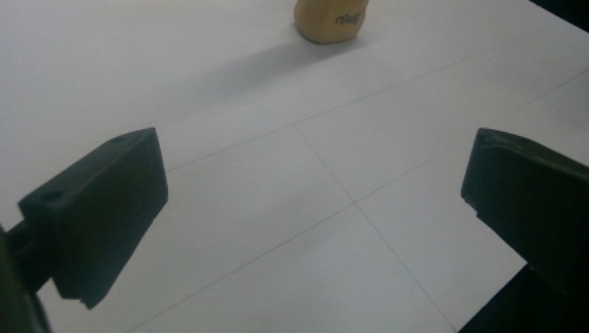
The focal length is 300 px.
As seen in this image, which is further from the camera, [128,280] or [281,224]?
[281,224]

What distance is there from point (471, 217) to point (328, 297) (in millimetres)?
143

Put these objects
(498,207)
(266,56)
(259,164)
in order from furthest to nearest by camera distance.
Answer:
(266,56) → (259,164) → (498,207)

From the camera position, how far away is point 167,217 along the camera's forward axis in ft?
0.69

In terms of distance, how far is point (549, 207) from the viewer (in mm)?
66

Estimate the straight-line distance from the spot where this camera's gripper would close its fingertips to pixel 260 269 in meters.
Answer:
0.12

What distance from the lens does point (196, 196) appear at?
223 millimetres

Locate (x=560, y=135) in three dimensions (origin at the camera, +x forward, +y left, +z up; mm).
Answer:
(332, -295, 35)

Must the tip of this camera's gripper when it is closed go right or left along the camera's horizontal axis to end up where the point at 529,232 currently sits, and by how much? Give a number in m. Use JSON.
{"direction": "right", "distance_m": 0.051}

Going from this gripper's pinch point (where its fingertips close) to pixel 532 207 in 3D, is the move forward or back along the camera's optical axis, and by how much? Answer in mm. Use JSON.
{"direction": "back", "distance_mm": 38}

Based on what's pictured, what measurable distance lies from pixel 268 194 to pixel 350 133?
0.10 metres

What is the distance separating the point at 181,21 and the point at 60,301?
0.987ft

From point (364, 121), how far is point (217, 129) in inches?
5.54

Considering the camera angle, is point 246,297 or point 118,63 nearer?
point 246,297

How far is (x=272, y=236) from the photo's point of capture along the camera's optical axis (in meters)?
0.21

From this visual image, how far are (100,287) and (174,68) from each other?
0.911 feet

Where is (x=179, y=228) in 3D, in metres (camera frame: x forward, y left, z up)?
(0.207, 0.079, -0.043)

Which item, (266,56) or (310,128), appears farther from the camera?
(266,56)

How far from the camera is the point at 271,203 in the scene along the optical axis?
0.23 m

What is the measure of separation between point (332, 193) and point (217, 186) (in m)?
0.09

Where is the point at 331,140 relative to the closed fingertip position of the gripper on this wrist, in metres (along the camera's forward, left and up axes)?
(0.168, -0.029, 0.019)

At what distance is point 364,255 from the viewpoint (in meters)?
0.22

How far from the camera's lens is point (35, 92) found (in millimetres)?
255

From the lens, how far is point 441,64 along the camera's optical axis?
1.234 ft

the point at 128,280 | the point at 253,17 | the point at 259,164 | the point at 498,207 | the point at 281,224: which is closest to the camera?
the point at 498,207

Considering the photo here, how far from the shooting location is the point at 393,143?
285 millimetres

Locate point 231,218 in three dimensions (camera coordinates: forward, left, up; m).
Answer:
(0.217, 0.046, -0.037)
